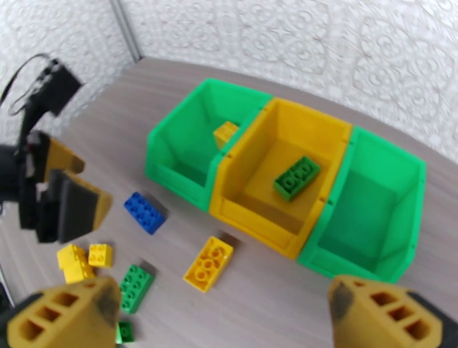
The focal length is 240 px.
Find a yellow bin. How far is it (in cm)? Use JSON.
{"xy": [268, 171], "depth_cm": 34.5}
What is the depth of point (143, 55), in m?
0.664
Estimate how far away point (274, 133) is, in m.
0.352
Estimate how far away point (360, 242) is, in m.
0.268
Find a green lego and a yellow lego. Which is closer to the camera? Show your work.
Green lego: pixel (296, 177), depth ≈ 31.6 cm
Yellow lego: pixel (209, 263), depth ≈ 27.8 cm
Depths: 27.8 < 31.6
Closer: yellow lego
